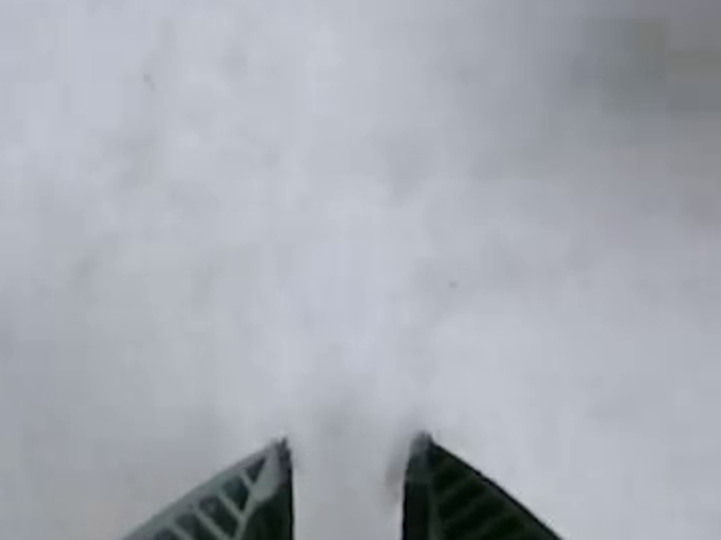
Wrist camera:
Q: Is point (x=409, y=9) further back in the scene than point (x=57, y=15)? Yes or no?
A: no
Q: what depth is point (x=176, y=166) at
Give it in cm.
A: 17.3 centimeters
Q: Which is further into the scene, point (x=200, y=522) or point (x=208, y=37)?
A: point (x=208, y=37)
